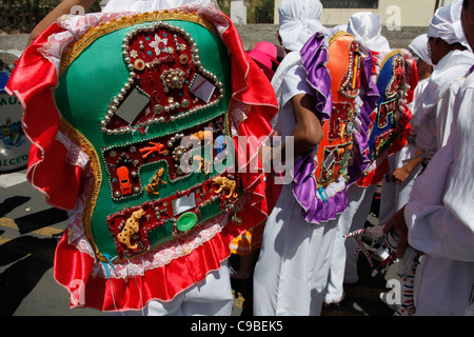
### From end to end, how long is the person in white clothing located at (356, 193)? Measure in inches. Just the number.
57.4

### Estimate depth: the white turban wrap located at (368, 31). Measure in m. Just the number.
2.553

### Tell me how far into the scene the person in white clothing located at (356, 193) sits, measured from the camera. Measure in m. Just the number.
2.641

